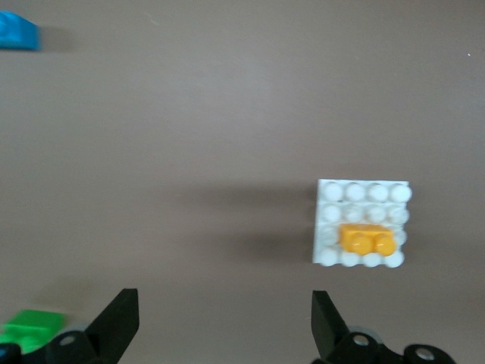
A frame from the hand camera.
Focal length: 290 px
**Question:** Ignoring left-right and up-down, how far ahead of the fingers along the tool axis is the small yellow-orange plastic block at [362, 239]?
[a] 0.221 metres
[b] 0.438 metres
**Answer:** [a] 0.221 metres

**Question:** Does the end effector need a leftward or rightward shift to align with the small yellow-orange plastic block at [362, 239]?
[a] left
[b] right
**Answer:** [b] right

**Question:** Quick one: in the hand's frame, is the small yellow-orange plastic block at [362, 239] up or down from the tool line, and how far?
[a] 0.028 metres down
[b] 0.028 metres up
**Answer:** [a] 0.028 metres down

